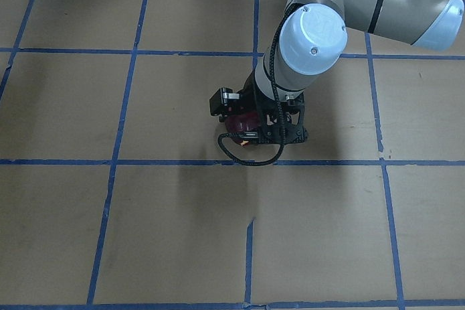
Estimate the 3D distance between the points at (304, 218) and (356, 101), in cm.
26.0
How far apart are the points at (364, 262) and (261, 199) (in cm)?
20.4
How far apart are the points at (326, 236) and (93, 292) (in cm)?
38.3
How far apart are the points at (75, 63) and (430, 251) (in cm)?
76.2
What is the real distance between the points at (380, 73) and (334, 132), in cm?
16.7
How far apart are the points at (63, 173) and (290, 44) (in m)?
0.529
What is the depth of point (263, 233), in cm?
79.1
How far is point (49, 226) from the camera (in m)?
0.780
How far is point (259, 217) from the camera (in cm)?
80.1
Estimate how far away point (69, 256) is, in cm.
75.9
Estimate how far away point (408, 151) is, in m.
0.875
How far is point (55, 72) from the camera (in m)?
0.932
